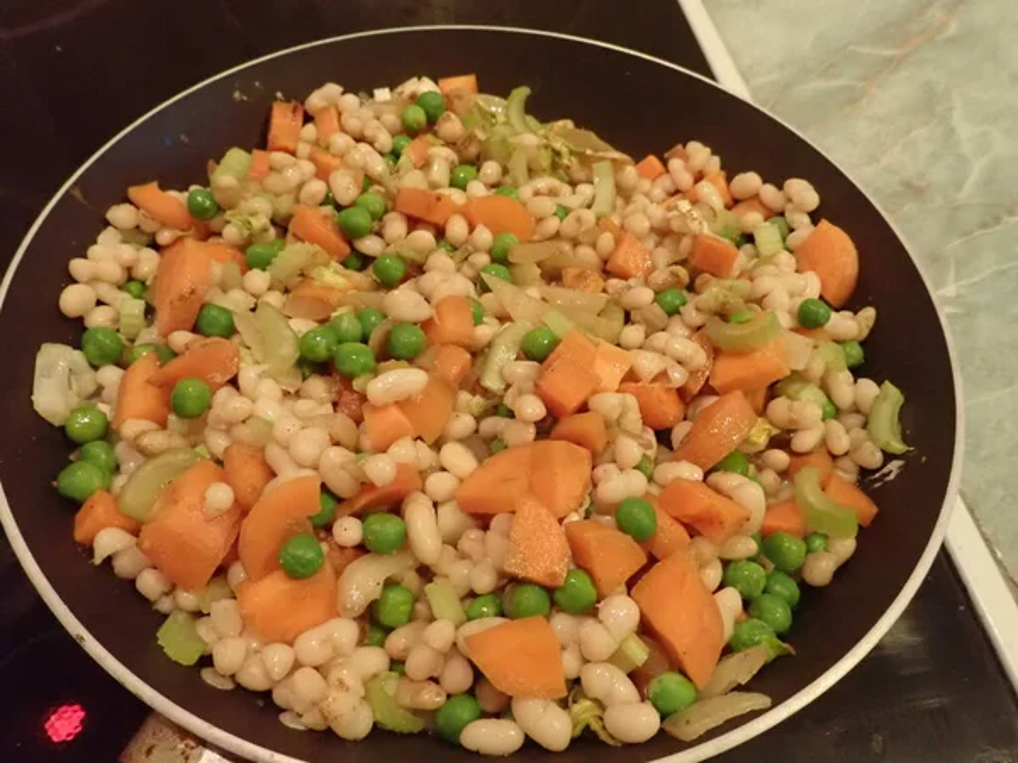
Input: Would you say the vegetable mixture is wider than 0.1 metres? (yes/no)
Output: yes
Input: What is the depth value of the vegetable mixture? Roughly is fine. Reply in plain English.
Output: The distance from the camera to the vegetable mixture is 0.36 metres.
